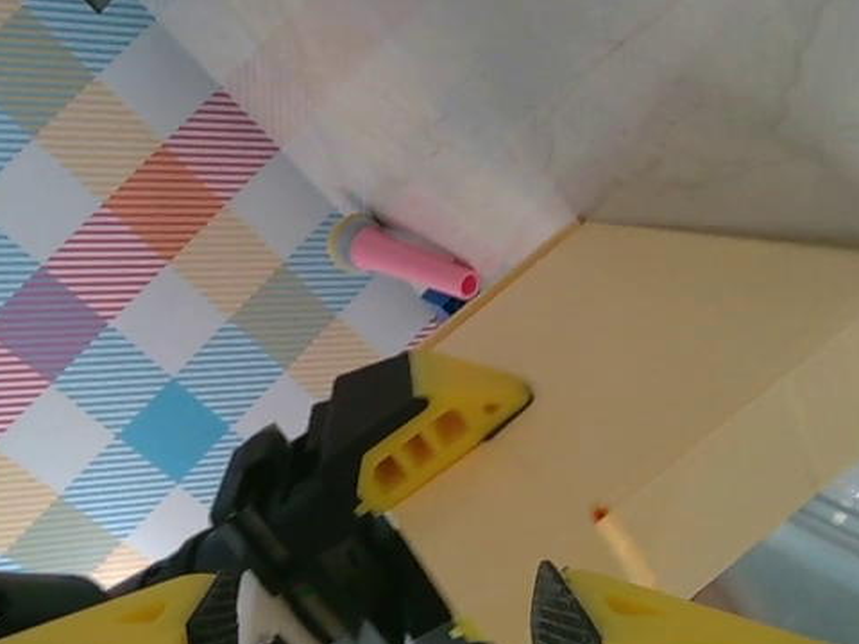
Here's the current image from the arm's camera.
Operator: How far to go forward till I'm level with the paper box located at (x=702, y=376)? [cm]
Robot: 10
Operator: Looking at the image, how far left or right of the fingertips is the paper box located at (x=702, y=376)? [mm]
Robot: right by 87
